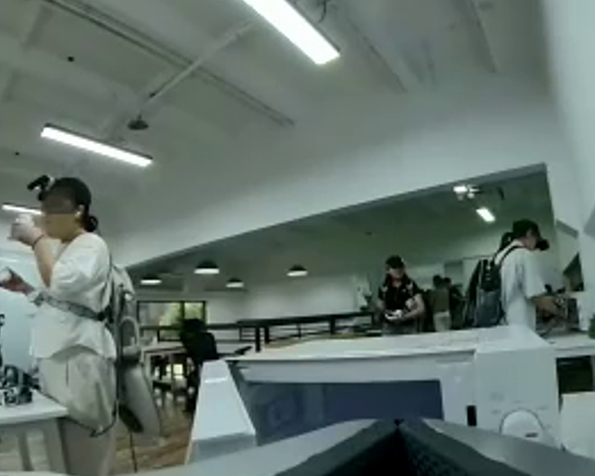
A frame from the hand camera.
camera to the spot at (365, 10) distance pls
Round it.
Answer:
about 2.2 m
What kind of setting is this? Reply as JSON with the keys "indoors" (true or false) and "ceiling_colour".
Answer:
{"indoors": true, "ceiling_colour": "white"}
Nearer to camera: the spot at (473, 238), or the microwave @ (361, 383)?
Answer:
the microwave @ (361, 383)
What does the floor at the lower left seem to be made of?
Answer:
The floor seems to be made of wood.
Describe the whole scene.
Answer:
A white appliance with a dark front and a round dial stands in front of the camera in a large indoor room. A person in a white top and dark cap stands on the left with one hand raised near the face, and more people are visible toward the right. Long lights are fixed to the pale ceiling, and rounded lamps hang further back.
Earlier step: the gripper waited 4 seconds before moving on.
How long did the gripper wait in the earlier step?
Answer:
4 seconds
